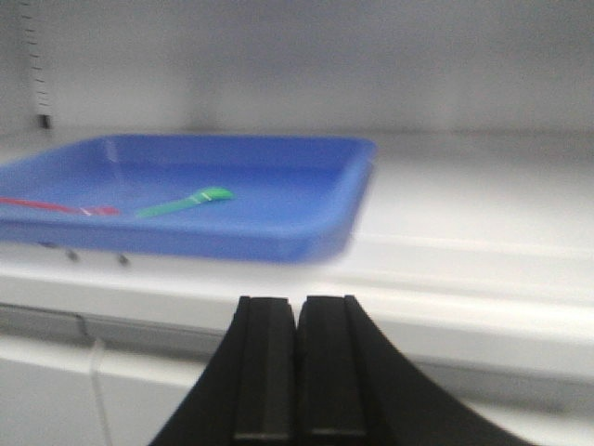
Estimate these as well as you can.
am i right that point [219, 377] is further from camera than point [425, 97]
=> No.
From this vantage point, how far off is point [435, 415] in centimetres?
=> 7.3 cm.
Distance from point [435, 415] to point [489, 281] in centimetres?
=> 19.7 cm.
